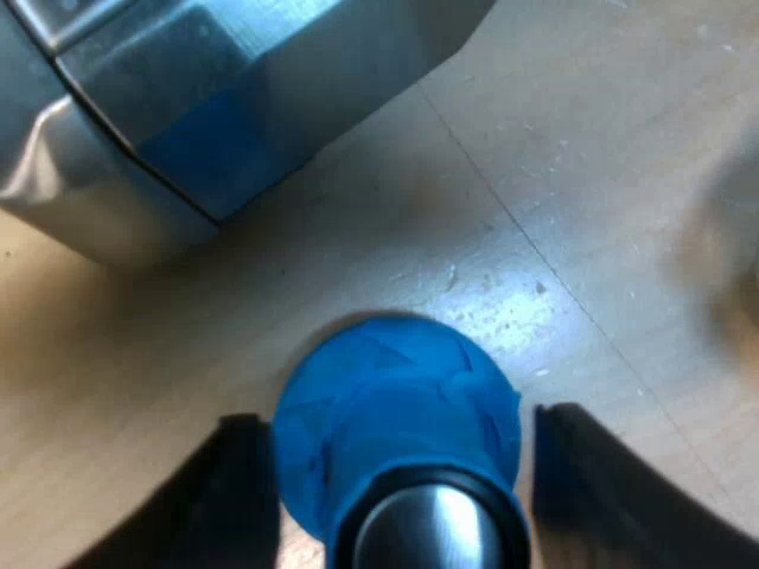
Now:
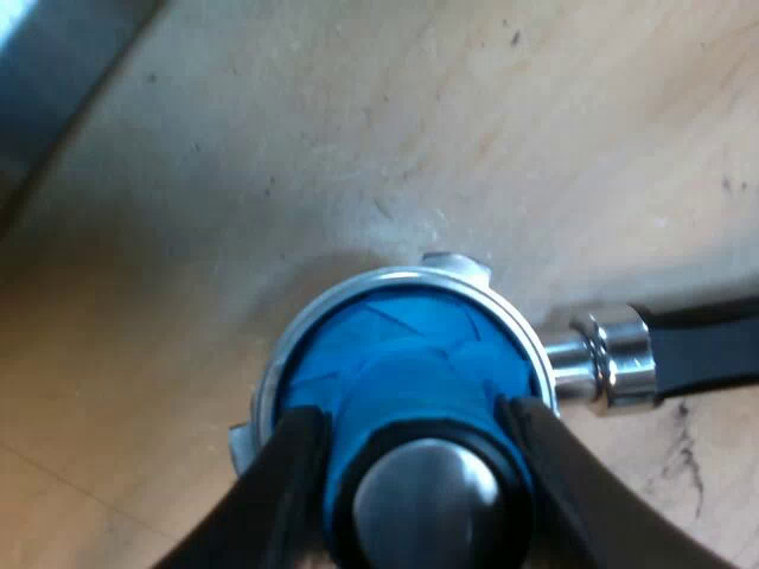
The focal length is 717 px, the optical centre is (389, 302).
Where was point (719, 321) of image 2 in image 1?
out of view
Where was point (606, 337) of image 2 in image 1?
out of view
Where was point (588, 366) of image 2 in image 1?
out of view
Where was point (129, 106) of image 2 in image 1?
out of view
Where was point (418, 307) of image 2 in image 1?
moved
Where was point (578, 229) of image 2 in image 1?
out of view
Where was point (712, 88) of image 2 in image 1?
out of view
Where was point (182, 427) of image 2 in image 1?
[646, 214]
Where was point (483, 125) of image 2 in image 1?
out of view
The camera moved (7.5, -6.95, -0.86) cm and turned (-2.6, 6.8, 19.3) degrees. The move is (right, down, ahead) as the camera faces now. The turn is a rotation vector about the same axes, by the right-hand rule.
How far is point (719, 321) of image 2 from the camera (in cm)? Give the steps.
In image 1: out of view, so can't triangulate
Depth by eye ≈ 16.7 cm
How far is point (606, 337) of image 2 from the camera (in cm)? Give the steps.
In image 1: out of view, so can't triangulate
Depth by eye ≈ 16.3 cm
